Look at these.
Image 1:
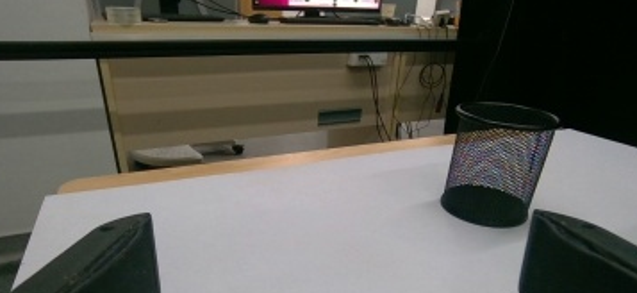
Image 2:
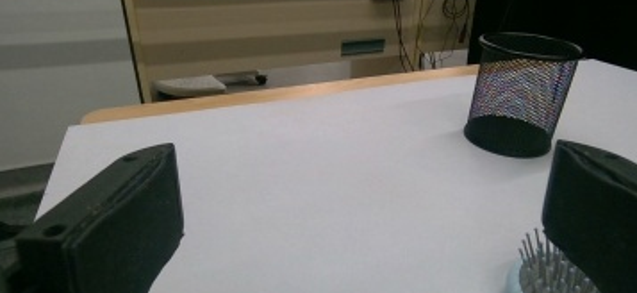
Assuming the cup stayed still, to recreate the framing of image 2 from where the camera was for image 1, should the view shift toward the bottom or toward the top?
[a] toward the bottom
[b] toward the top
a
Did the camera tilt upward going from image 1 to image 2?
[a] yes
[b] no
b
